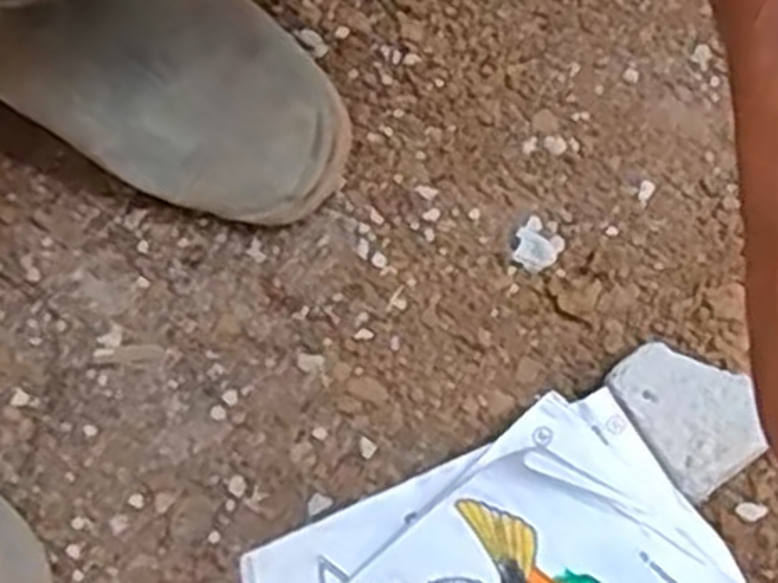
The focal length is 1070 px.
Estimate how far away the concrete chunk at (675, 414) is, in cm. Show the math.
Opposite edges: (647, 344), (741, 475)
True size: about 8.1 cm
Apparent size = sqrt((741 - 647)^2 + (475 - 344)^2) = 161 px
Depth = focal length * true size / apparent size = 1070 * 8.1 / 161 = 53.8 cm
